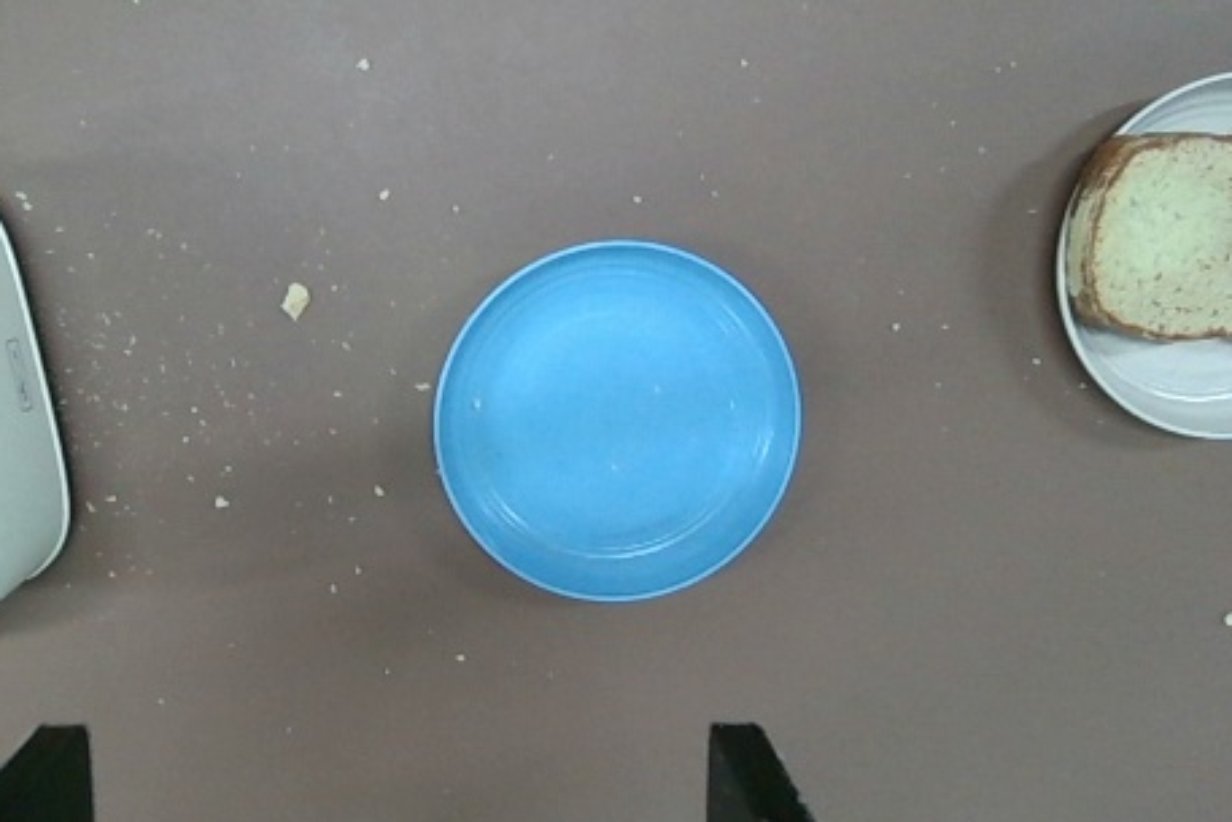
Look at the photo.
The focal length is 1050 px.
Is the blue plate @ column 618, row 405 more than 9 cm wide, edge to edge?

yes

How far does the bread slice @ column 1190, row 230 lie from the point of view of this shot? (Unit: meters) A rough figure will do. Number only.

0.55

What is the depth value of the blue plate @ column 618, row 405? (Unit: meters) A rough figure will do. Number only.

0.58

